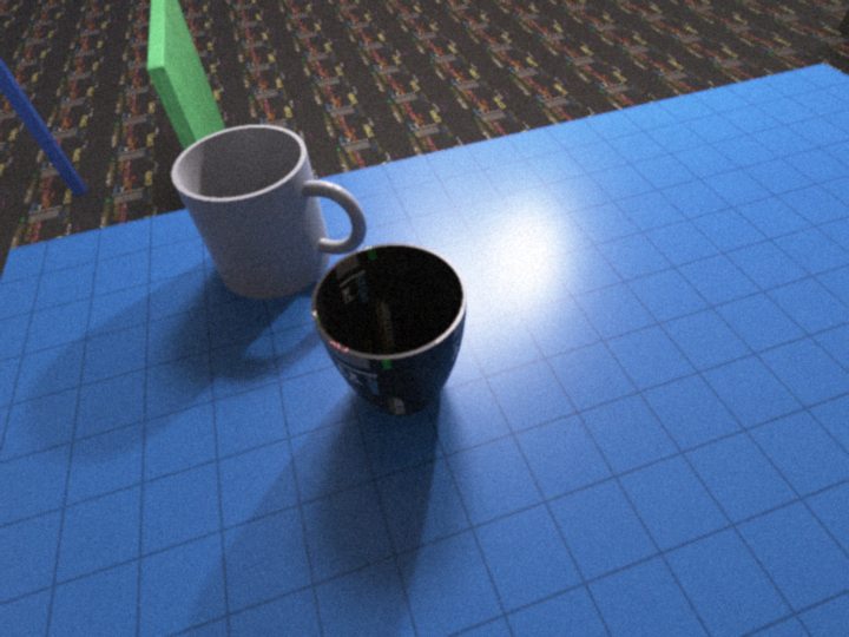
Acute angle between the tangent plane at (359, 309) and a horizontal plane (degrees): 80
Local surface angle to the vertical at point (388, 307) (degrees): 12
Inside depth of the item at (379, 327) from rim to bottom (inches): 3
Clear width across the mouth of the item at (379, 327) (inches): 3
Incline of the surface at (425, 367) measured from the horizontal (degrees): 86
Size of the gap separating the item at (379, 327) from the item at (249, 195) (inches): 2
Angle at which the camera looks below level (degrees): 50
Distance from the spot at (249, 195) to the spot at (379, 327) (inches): 4
